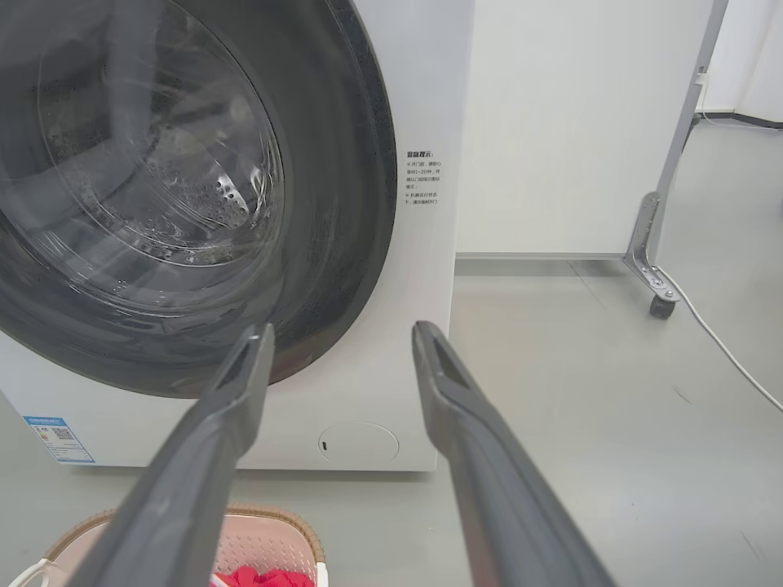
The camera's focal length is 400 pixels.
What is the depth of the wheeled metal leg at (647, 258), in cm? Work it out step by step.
Actual span: about 26.7 cm
Opposite edges: (638, 214), (659, 317)
Span in pixels = sqrt((659 - 638)^2 + (317 - 214)^2) = 105 px
Distance from the camera = focal length * actual span / span in pixels = 400 * 26.7 / 105 = 101.7 cm
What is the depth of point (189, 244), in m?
0.451
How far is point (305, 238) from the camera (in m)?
0.391
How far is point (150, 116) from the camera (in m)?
0.383
